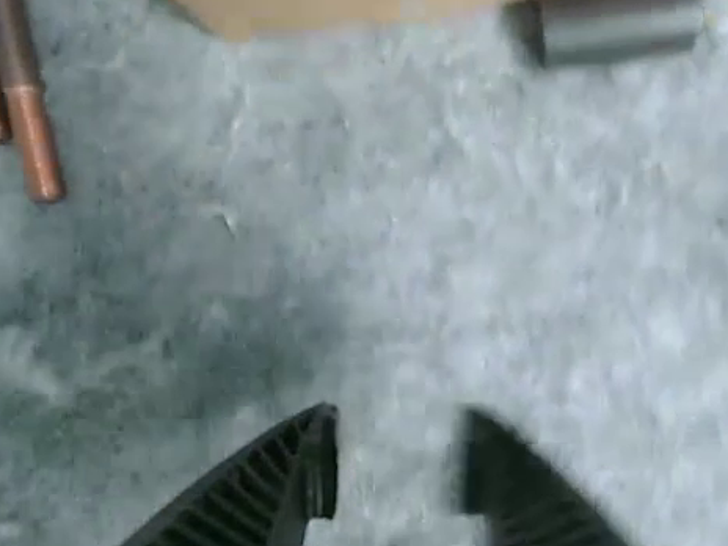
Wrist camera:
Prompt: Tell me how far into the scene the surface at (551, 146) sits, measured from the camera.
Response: The surface at (551, 146) sits about 0.172 metres away.

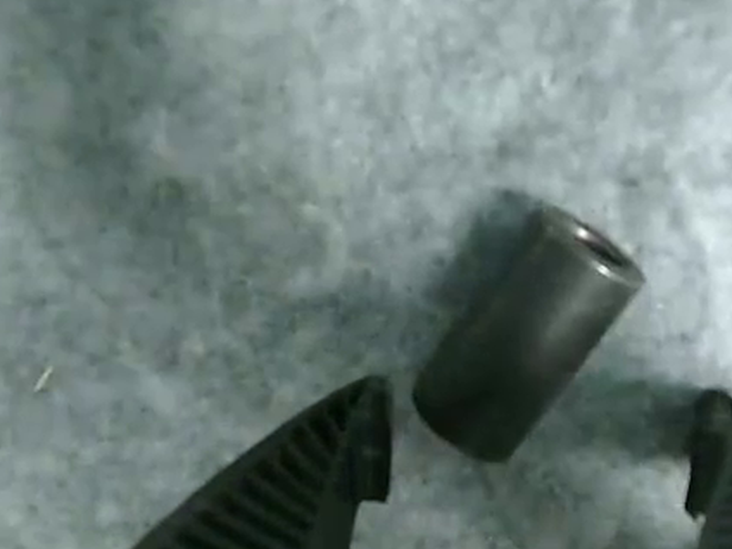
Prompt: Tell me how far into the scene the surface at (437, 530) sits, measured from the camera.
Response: The surface at (437, 530) sits about 0.151 metres away.

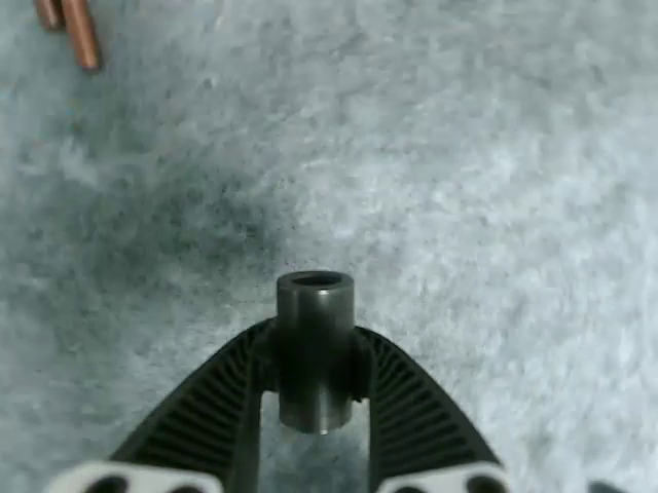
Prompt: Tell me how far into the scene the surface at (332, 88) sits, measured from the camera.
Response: The surface at (332, 88) sits about 0.178 metres away.

